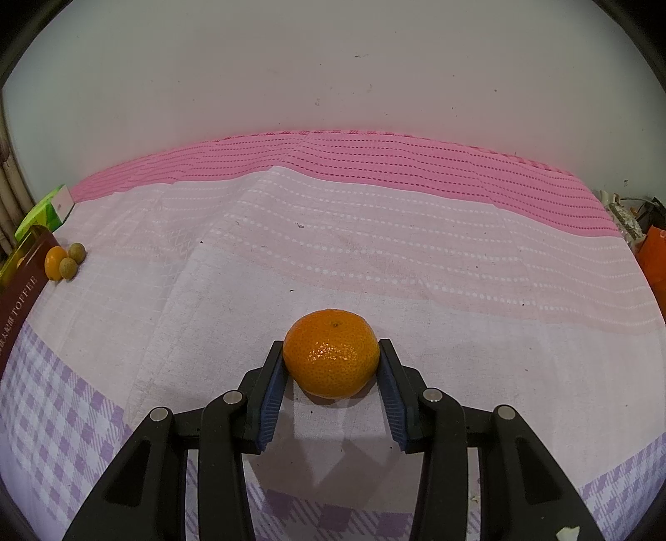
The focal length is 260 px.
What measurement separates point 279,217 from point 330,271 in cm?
6.3

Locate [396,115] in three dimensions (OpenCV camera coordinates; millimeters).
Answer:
(91, -231, 293)

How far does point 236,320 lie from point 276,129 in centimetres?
32.9

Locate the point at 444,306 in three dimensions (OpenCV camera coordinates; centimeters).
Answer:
(6.6, 1.4, 13.8)

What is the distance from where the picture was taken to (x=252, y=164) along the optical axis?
266mm

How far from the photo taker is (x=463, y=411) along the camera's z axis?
2.55 inches

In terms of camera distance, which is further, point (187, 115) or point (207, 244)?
point (187, 115)

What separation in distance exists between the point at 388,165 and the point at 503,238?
0.468ft

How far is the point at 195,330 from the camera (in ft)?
0.383

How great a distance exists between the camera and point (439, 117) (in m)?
0.279

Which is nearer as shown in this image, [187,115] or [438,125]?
[438,125]

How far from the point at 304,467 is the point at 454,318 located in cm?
11.0

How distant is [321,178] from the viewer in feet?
0.764

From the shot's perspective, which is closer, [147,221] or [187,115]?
[147,221]

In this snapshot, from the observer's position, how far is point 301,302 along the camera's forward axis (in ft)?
0.465

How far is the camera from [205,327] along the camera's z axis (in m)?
0.120

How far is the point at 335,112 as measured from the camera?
0.999 feet
